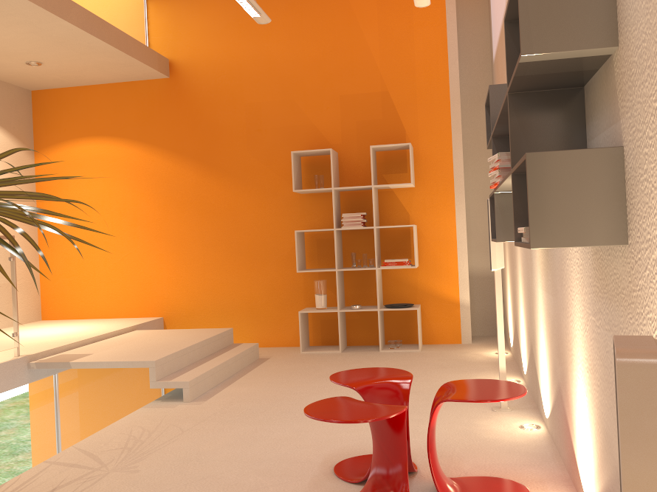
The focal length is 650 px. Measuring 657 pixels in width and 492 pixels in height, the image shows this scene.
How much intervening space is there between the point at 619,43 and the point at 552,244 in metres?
0.56

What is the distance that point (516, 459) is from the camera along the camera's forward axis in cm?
317

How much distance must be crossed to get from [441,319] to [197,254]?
269 cm

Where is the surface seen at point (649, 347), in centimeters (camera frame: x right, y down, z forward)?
(24, 8, 48)

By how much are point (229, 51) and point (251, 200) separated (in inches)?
63.4

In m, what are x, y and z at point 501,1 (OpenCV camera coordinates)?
(1.40, -1.97, 5.23)

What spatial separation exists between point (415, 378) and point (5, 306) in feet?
10.1

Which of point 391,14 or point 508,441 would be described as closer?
point 508,441

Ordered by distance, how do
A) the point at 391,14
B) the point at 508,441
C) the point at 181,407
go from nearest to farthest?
1. the point at 508,441
2. the point at 181,407
3. the point at 391,14

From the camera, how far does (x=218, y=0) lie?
6999 millimetres

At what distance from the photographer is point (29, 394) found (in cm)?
501

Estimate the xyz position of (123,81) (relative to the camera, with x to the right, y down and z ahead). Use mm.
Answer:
(-2246, -1806, 7203)

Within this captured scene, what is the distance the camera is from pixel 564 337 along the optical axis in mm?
2878

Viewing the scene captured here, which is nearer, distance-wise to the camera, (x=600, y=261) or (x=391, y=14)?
(x=600, y=261)

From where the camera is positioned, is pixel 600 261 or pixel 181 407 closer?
pixel 600 261

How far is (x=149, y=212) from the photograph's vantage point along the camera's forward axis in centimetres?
719

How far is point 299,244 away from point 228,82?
1940 millimetres

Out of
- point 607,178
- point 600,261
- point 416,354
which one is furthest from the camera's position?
point 416,354

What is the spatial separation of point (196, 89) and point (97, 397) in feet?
10.9

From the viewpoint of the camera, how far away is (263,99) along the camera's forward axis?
6925 mm

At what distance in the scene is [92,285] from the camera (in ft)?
24.1

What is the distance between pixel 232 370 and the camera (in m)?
5.58

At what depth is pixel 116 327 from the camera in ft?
21.0
